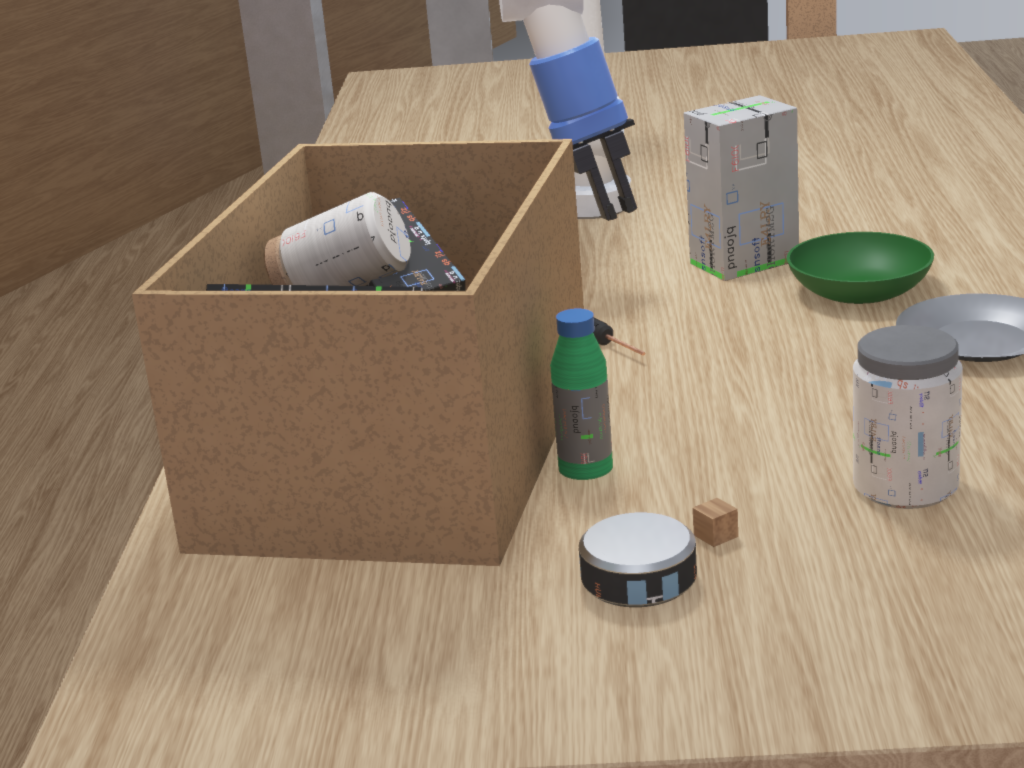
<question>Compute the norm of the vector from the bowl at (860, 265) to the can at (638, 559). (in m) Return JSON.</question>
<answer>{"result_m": 0.67}</answer>
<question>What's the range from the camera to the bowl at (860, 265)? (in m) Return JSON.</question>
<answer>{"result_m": 1.77}</answer>
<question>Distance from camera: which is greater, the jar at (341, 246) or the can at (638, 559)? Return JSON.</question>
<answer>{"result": "jar"}</answer>
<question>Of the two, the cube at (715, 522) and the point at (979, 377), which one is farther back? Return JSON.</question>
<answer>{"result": "point at (979, 377)"}</answer>
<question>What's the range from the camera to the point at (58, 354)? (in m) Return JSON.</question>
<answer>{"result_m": 4.01}</answer>
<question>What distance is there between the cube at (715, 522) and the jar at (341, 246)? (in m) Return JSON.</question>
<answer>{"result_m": 0.39}</answer>
